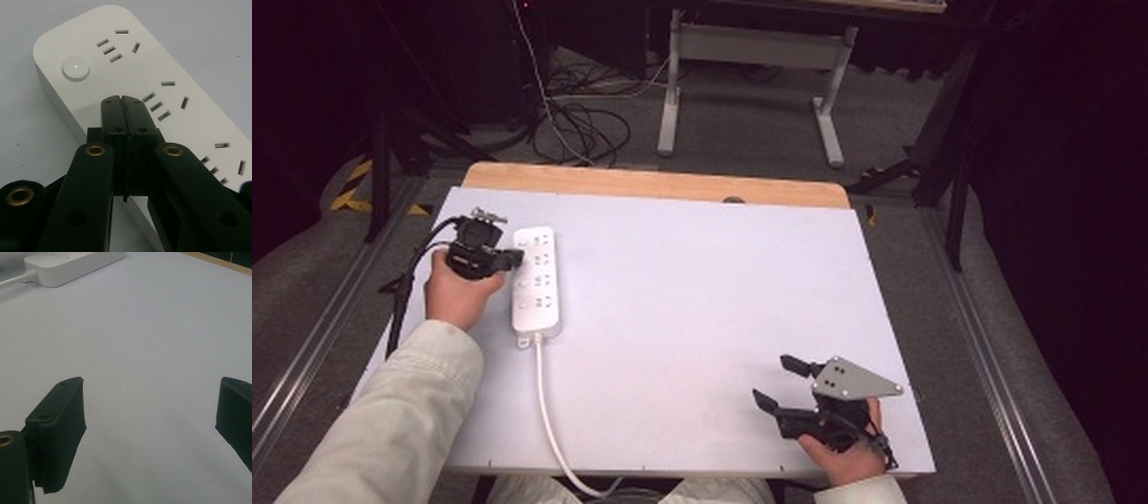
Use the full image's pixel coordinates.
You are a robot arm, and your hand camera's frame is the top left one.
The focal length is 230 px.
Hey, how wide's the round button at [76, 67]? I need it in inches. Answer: Approx. 0.6 inches.
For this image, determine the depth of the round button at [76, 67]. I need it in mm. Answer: Approx. 123 millimeters.
